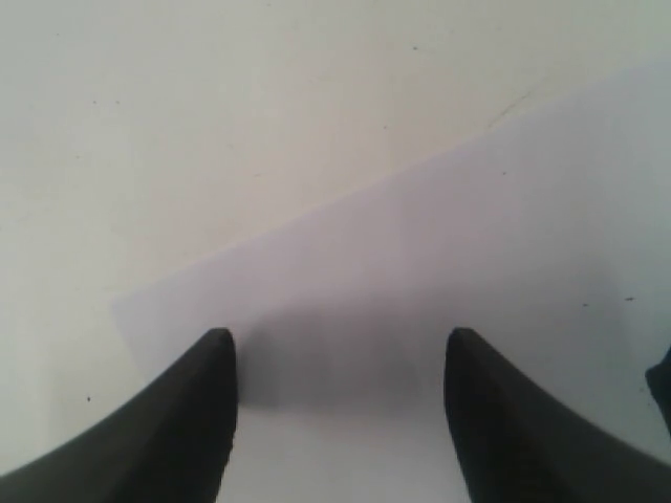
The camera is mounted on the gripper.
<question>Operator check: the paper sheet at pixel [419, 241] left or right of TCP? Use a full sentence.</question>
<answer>For alignment with the paper sheet at pixel [419, 241], the direction of travel is right.</answer>
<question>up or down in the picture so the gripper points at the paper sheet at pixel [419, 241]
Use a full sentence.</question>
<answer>In the gripper's camera frame, the direction toward the paper sheet at pixel [419, 241] is up.</answer>
